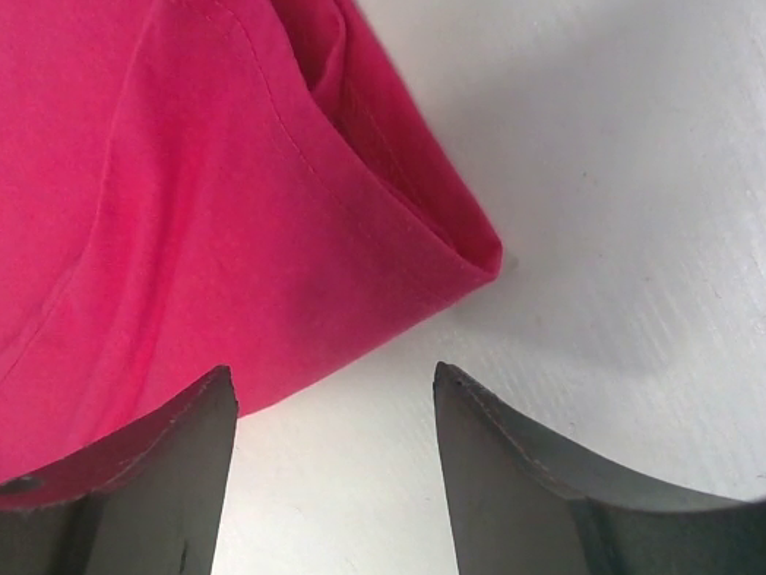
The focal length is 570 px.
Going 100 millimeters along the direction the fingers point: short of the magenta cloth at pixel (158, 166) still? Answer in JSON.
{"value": false}

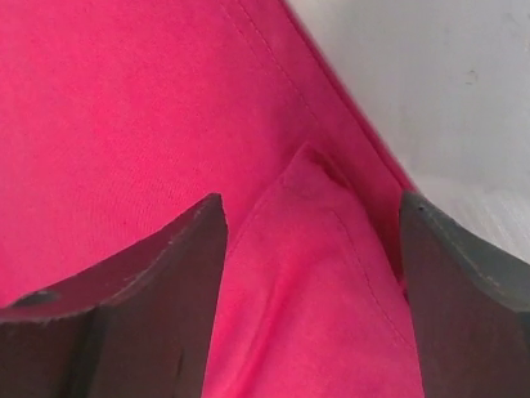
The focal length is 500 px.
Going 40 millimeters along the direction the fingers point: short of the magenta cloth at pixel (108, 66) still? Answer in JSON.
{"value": true}

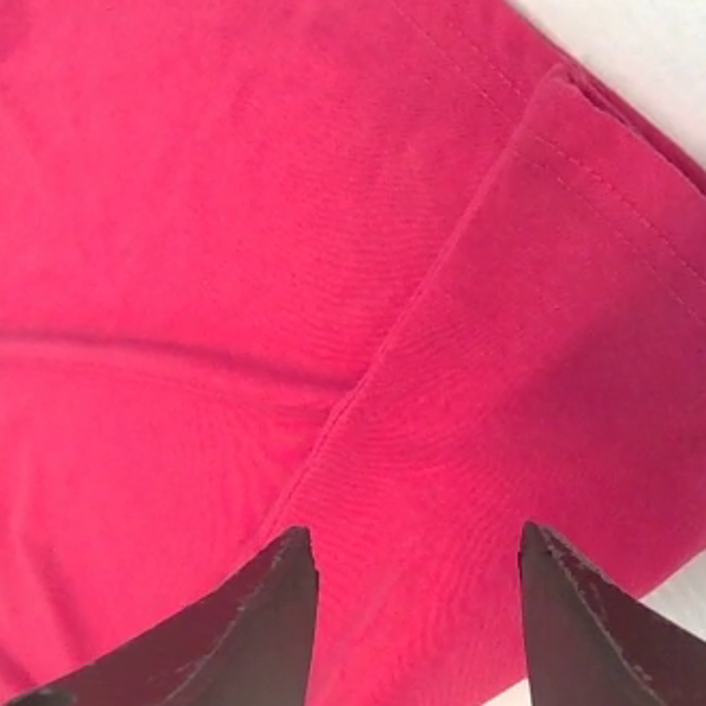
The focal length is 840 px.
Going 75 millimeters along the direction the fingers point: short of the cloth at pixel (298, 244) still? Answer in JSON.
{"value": true}

